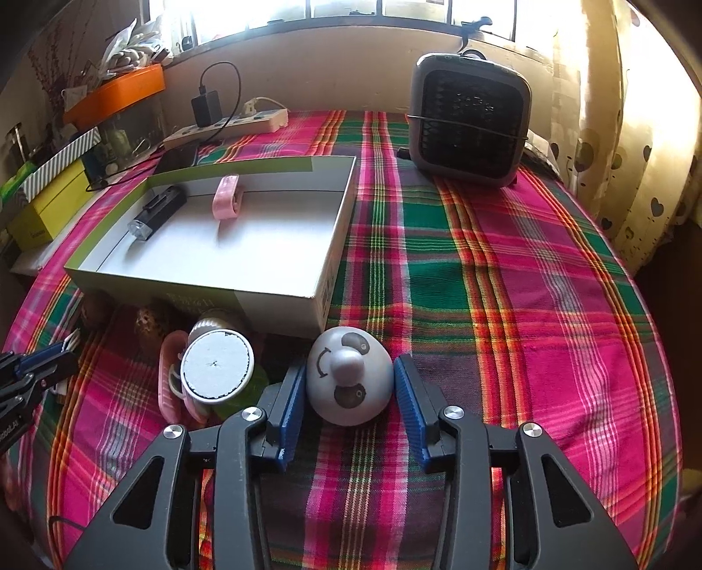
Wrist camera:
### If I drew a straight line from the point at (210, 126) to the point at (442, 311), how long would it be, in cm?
Approximately 50.3cm.

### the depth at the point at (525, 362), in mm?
Approximately 125mm.

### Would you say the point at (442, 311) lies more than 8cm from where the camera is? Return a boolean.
True

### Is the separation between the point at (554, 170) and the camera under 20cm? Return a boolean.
False

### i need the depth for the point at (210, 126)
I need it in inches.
Approximately 15.0in.

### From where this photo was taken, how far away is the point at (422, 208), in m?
Approximately 0.215m.

